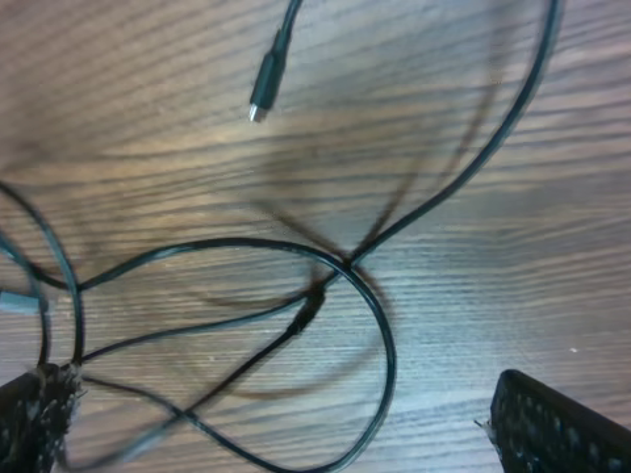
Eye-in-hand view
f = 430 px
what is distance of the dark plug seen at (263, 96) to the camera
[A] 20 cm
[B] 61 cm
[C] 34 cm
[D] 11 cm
[A]
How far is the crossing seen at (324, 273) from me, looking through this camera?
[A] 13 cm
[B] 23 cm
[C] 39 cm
[B]
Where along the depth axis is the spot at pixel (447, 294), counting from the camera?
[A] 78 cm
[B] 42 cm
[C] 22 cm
[C]
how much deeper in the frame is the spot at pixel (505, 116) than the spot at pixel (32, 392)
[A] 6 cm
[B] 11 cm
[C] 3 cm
[B]
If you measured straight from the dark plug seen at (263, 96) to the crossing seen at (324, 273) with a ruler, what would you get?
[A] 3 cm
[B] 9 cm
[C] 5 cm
[B]
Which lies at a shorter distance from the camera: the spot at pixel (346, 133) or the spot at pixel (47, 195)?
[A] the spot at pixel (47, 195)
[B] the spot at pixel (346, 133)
[B]
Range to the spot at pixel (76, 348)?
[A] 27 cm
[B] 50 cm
[A]
